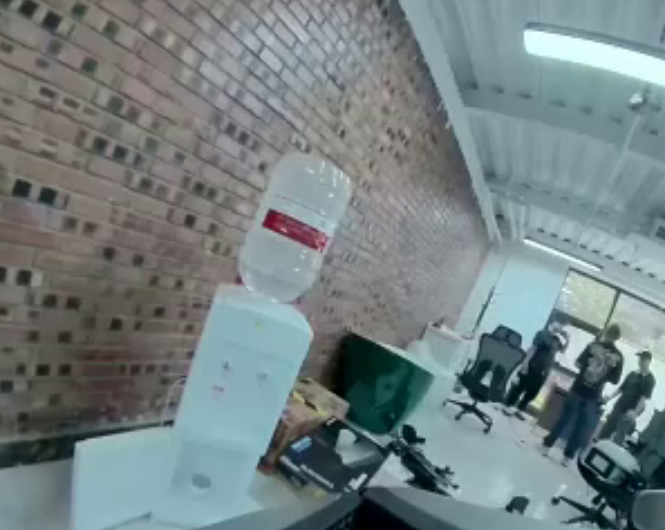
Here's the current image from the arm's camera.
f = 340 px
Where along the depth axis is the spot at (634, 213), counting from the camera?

9.3 feet

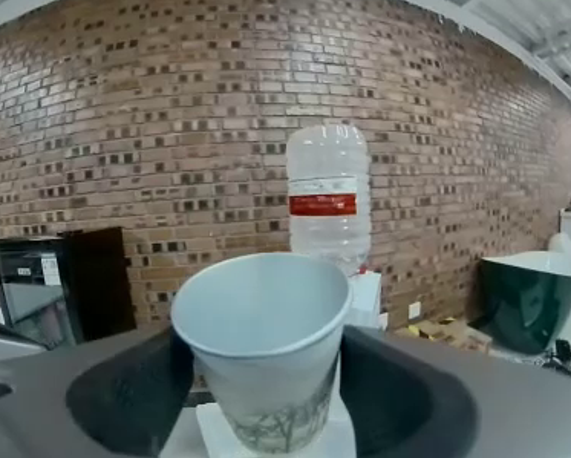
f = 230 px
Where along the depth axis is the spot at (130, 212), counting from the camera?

2.9 feet

